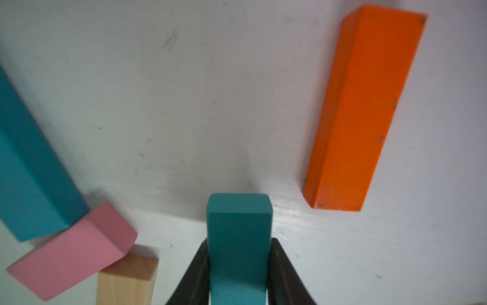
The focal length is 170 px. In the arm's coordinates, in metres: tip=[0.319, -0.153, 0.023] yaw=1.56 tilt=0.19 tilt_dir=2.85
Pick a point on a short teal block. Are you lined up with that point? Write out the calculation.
Short teal block: pixel (238, 232)
Spot straight below the gripper: (241, 246)
Error right in the image ~ -0.002 m
Error up in the image ~ 0.022 m
Image right, in the arm's axes = (cos(yaw), sin(yaw)) = (cos(1.56), sin(1.56)) = (0.011, 1.000)
Image up, in the arm's axes = (-sin(yaw), cos(yaw)) = (-1.000, 0.011)
Move = error right * image right + error up * image up = -0.002 * (0.011, 1.000) + 0.022 * (-1.000, 0.011) = (-0.022, -0.002) m
New position = tip + move = (0.319, -0.153) + (-0.022, -0.002) = (0.297, -0.155) m
Distance to move = sqrt((-0.022)**2 + (-0.002)**2) = 0.022 m
Lined up (within 0.02 m)? 0.022 >= 0.02, so no
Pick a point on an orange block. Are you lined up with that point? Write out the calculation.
Orange block: pixel (363, 111)
Spot straight below the gripper: (241, 246)
Error right in the image ~ 0.057 m
Error up in the image ~ 0.070 m
Image right, in the arm's axes = (cos(yaw), sin(yaw)) = (cos(1.56), sin(1.56)) = (0.011, 1.000)
Image up, in the arm's axes = (-sin(yaw), cos(yaw)) = (-1.000, 0.011)
Move = error right * image right + error up * image up = 0.057 * (0.011, 1.000) + 0.070 * (-1.000, 0.011) = (-0.069, 0.058) m
New position = tip + move = (0.319, -0.153) + (-0.069, 0.058) = (0.250, -0.095) m
Distance to move = sqrt((-0.069)**2 + 0.058**2) = 0.090 m
Lined up (within 0.02 m)? 0.090 >= 0.02, so no
